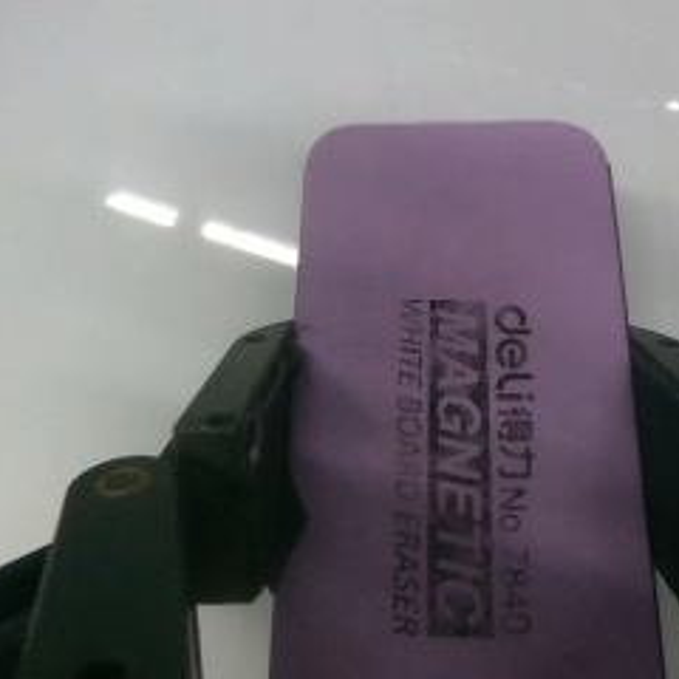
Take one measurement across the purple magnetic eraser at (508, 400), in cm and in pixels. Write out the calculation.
True size ~ 4.5 cm
Edge pixels: (295, 400), (629, 400)
Size in the image = 629 - 295 = 334 px
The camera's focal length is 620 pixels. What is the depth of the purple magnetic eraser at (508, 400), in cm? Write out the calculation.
Depth = focal length * true size / size in the image = 620 * 4.5 / 334 = 8.4 cm
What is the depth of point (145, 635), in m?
0.048
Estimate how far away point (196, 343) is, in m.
0.125
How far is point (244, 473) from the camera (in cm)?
6.9
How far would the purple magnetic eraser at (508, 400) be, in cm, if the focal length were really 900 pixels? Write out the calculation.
Depth = focal length * true size / size in the image = 900 * 4.5 / 334 = 12.1 cm
